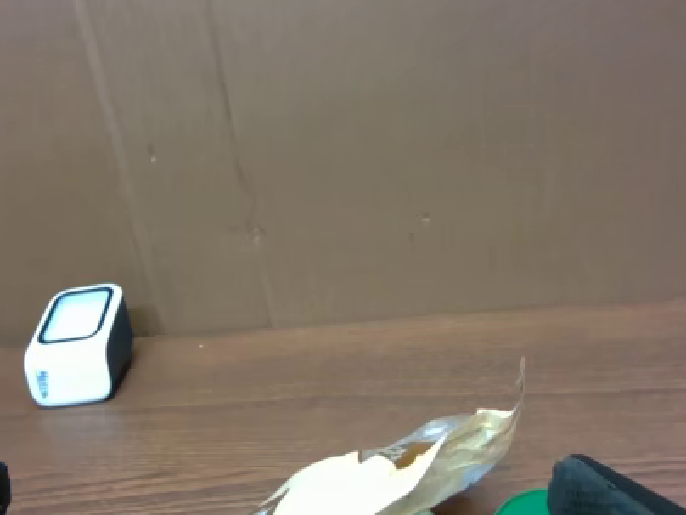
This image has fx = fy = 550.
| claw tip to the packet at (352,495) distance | 14 centimetres. |
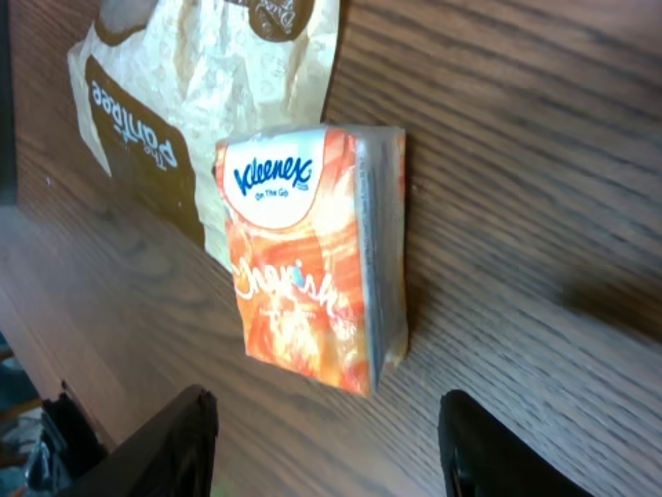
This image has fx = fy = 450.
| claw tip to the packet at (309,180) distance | 6 centimetres. |
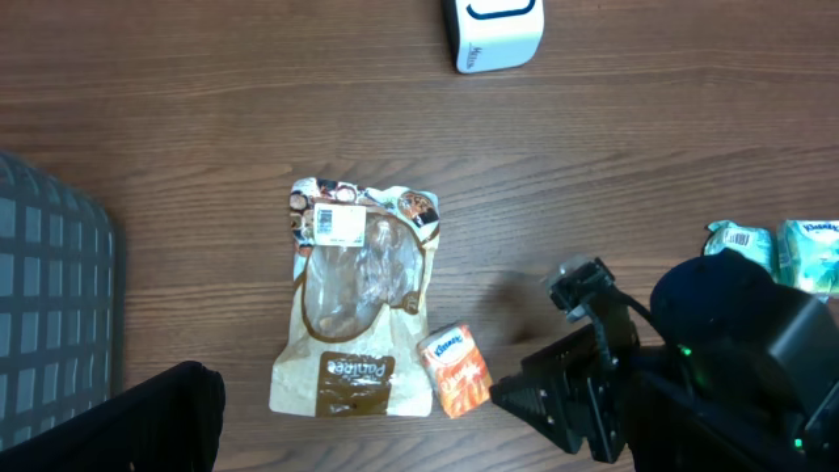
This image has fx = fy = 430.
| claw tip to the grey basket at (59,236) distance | 35 centimetres. |
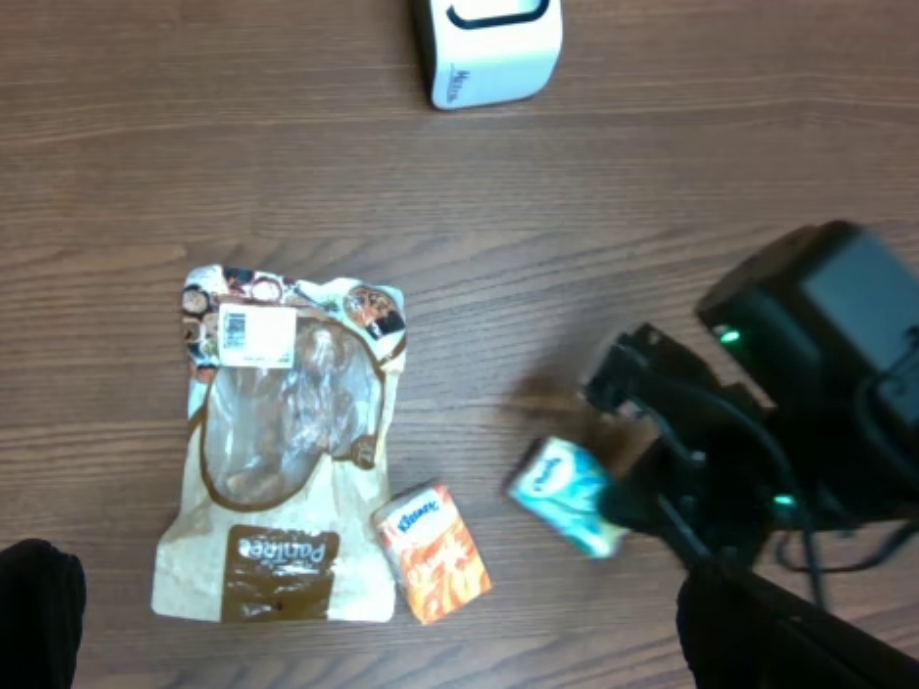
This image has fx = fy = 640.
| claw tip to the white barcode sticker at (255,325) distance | 33 centimetres. |
